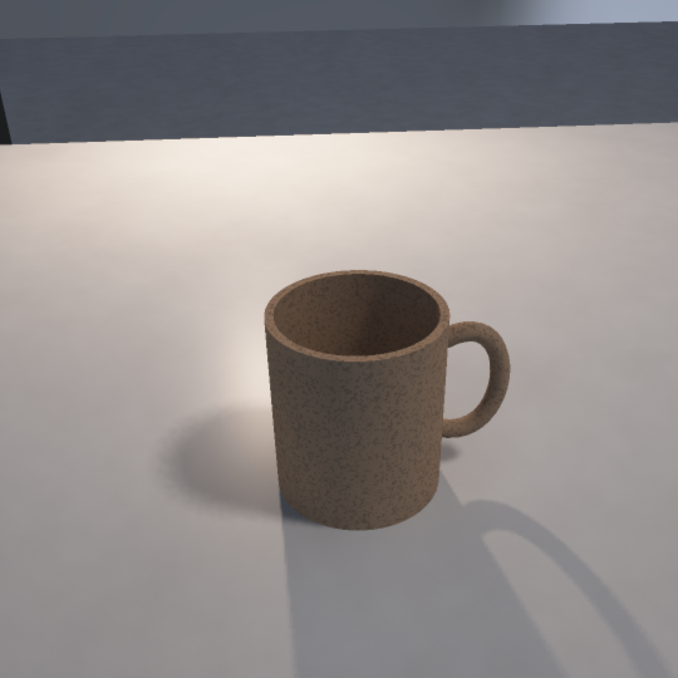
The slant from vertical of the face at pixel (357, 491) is 1 deg.
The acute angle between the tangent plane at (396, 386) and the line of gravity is 1 deg.
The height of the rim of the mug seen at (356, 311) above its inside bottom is 9.2 cm.
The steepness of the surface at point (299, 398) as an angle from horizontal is 89 deg.
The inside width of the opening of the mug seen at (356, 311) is 7.8 cm.
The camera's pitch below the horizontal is 31 deg.
